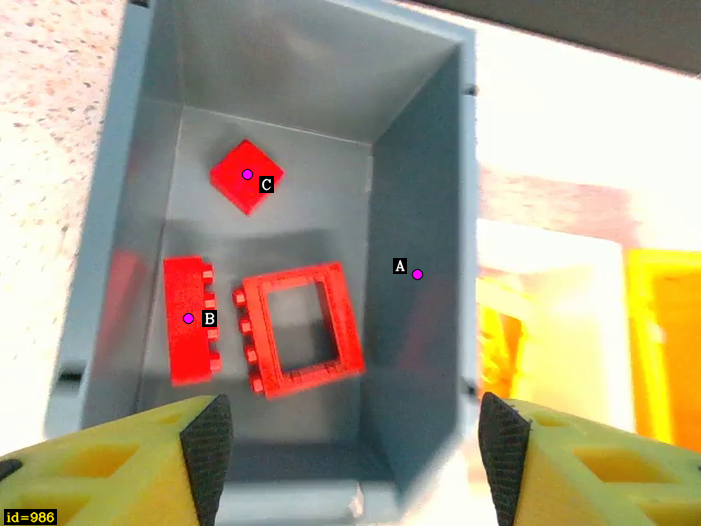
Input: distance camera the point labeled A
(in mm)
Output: 217 mm
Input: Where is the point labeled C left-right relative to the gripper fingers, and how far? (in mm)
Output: left by 67 mm
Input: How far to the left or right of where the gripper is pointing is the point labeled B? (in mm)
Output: left by 86 mm
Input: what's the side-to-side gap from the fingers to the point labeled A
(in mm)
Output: right by 31 mm
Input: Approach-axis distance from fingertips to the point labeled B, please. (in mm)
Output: 113 mm
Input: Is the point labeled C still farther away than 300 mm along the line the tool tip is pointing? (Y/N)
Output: N
